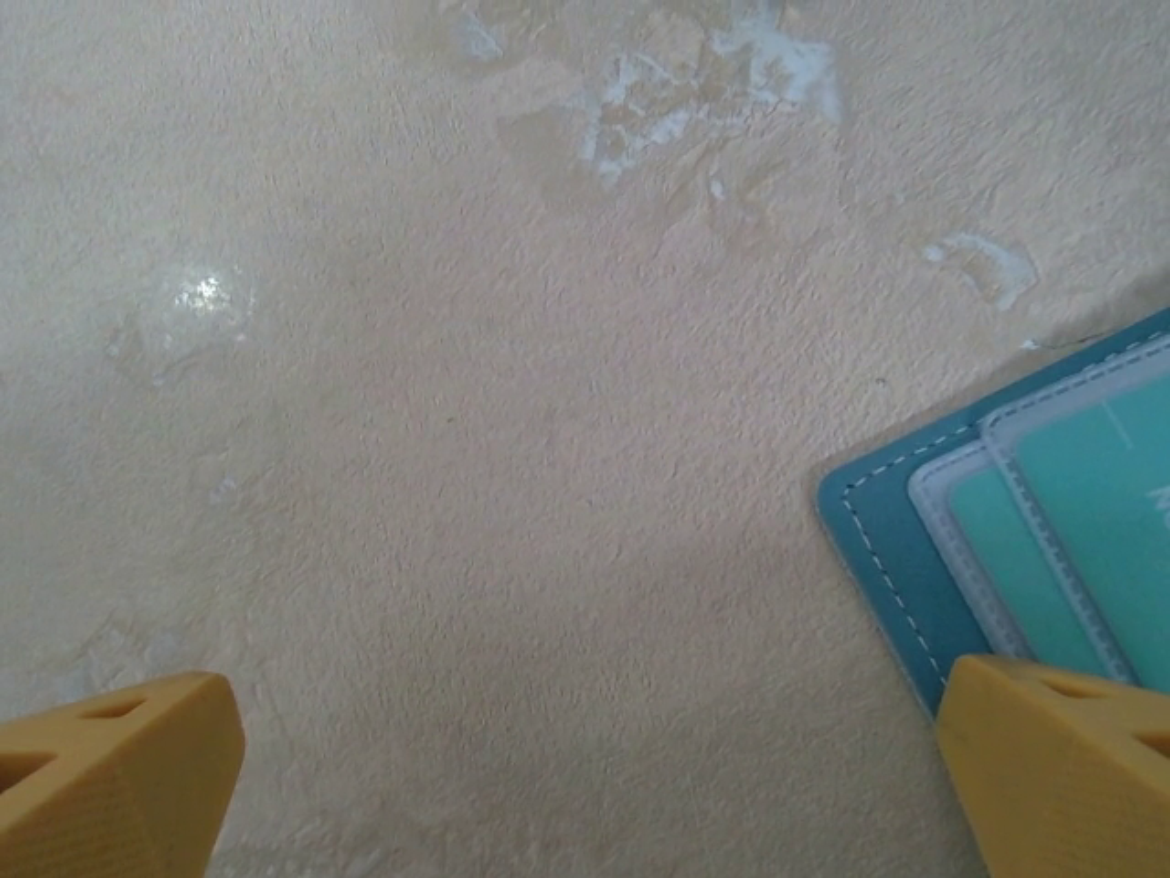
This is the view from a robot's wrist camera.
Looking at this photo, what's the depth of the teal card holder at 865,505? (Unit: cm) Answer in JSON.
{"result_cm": 10.0}
